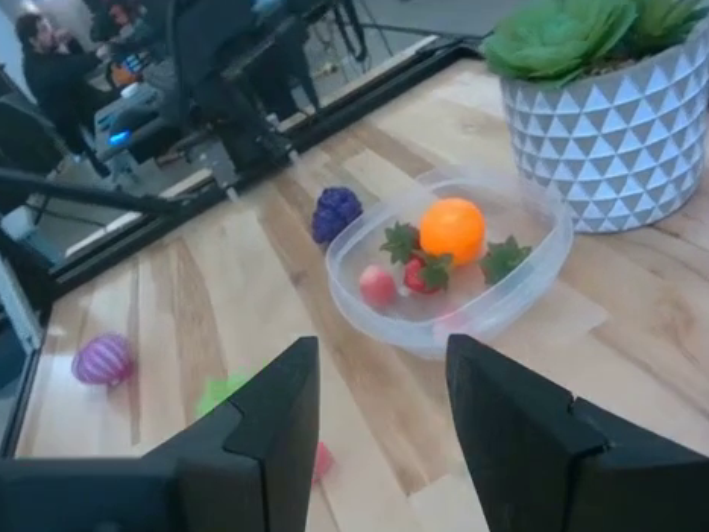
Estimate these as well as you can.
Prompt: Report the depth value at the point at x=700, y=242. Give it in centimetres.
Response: 34.5 cm from the camera.

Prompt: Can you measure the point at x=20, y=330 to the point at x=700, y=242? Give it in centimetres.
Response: ~73.5 cm

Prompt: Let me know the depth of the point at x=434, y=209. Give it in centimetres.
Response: Around 40.9 cm.

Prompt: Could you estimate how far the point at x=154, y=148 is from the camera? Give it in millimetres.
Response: Around 1042 mm.

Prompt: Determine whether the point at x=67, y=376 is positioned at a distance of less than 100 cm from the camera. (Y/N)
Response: Y.

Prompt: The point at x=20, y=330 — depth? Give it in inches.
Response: Somewhere near 24.5 in.

